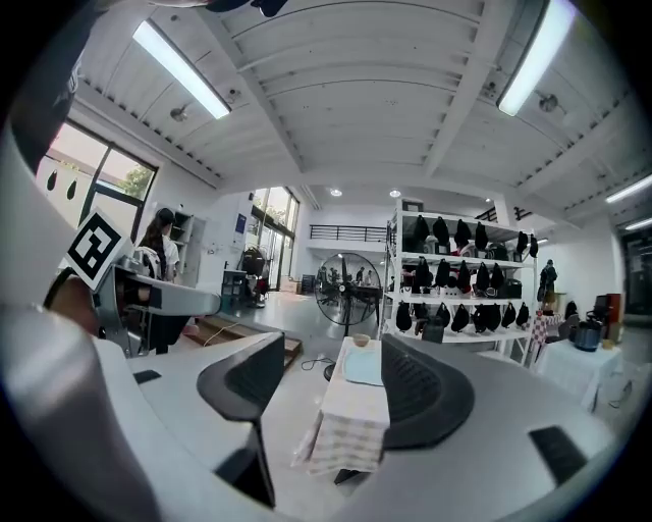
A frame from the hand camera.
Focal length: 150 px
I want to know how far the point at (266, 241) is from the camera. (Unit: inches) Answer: ~197.4 in
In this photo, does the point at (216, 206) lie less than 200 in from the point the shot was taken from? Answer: yep
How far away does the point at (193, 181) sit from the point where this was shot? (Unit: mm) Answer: ~2099 mm
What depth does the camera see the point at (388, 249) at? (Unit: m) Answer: ~1.937 m
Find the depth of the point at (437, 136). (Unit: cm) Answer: ~132.5 cm
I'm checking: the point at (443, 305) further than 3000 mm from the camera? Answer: nope
